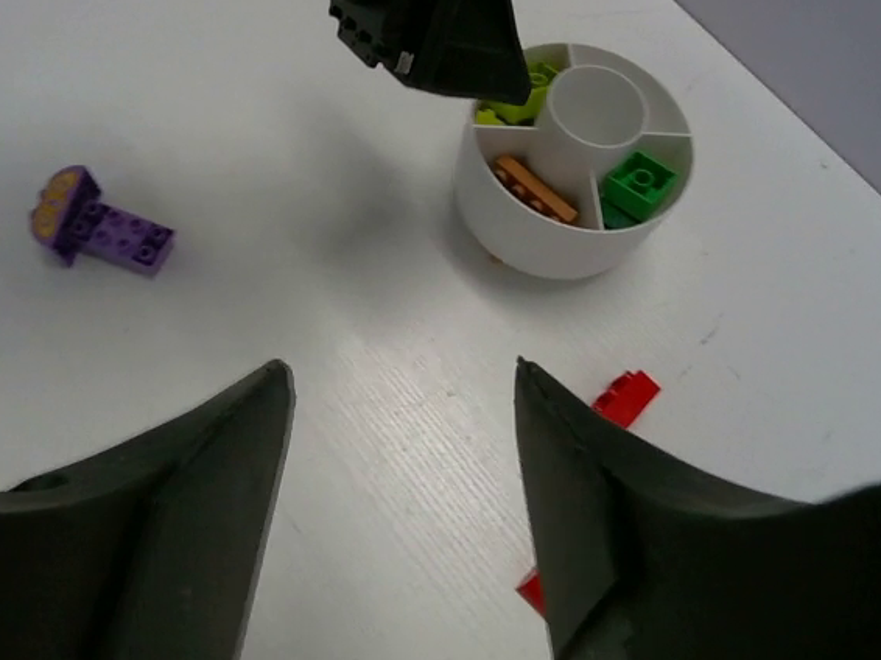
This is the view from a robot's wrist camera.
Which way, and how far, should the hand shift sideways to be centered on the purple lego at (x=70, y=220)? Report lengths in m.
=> 0.234 m to the left
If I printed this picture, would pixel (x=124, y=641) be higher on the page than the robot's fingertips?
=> No
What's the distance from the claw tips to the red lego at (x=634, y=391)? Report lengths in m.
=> Approx. 0.282 m
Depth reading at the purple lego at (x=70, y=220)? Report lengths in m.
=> Approx. 0.403 m
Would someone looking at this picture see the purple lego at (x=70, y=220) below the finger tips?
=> No
